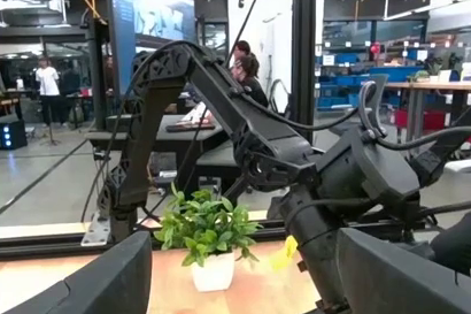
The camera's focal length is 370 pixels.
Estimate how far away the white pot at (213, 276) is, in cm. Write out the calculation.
Actual span ≈ 6.6 cm
Edge pixels: (193, 276), (233, 270)
Apparent span = √((233 − 193)² + (276 − 270)²) = 40 px
Distance from the camera = focal length × actual span / apparent span = 370 × 6.6 / 40 = 61.0 cm
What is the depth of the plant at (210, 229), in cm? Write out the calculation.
Actual span ≈ 13.6 cm
Edge pixels: (161, 223), (249, 234)
Apparent span = √((249 − 161)² + (234 − 223)²) = 89 px
Distance from the camera = focal length × actual span / apparent span = 370 × 13.6 / 89 = 56.5 cm
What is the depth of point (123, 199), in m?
0.71
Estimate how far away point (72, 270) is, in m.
0.68
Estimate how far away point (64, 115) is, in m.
5.64
